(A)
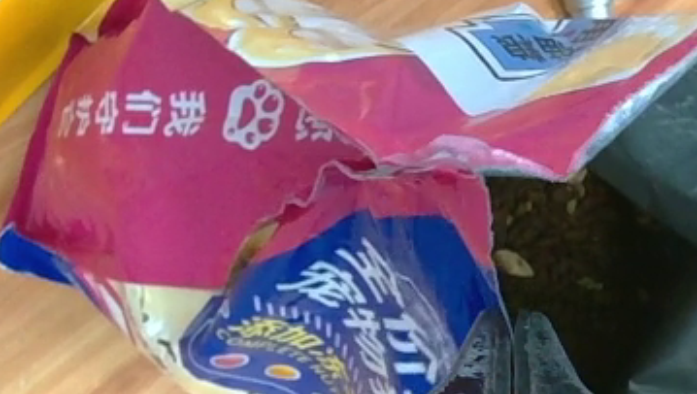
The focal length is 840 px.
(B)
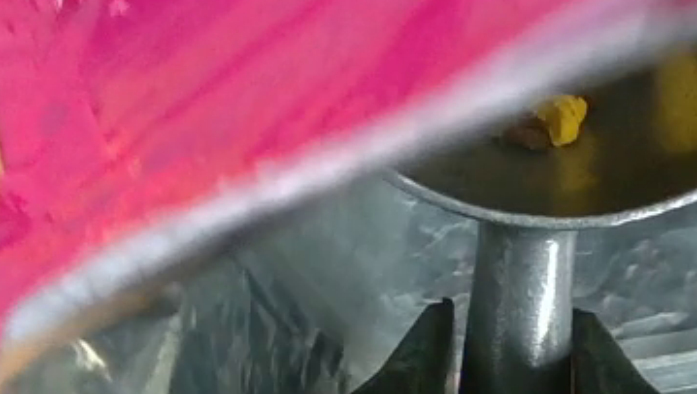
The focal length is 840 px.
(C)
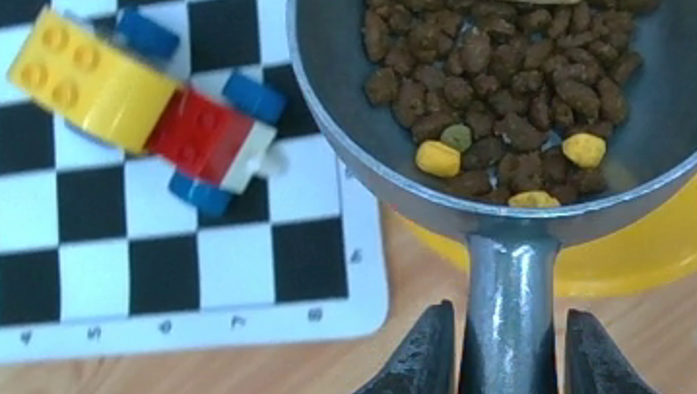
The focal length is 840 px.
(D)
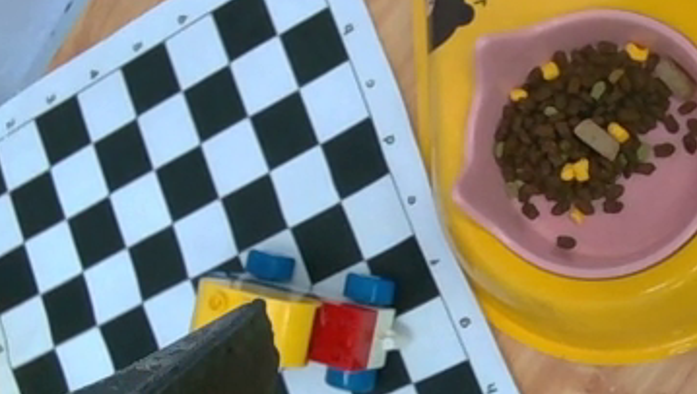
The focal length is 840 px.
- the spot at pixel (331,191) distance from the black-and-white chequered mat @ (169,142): 11.9 centimetres.
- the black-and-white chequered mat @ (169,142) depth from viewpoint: 55.5 centimetres.
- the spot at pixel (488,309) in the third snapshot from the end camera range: 12.2 centimetres.
